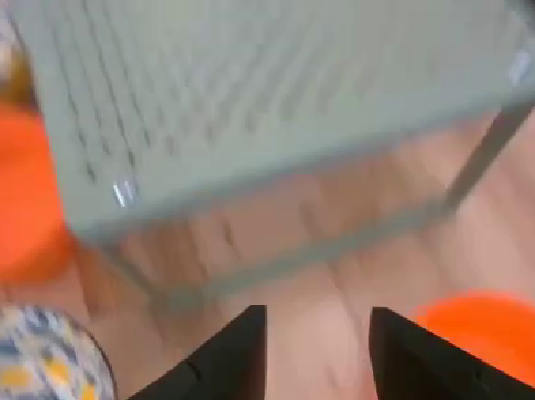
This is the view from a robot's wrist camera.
Q: Is the orange bowl at (494, 325) still farther away than 6cm along the line the tool tip is pointing? Answer yes or no.
A: yes
Q: Is the orange bowl at (494, 325) to the gripper's left or to its right?
A: right
